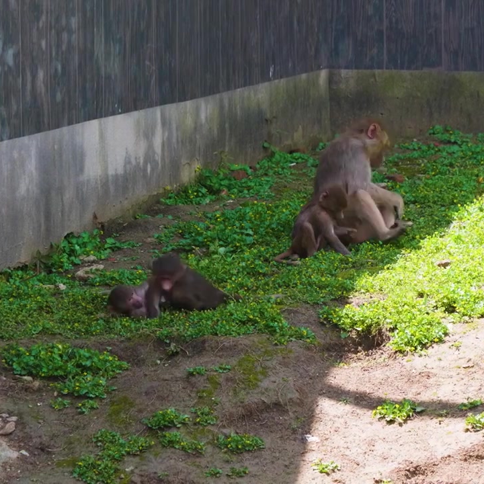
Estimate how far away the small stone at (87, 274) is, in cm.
909.4
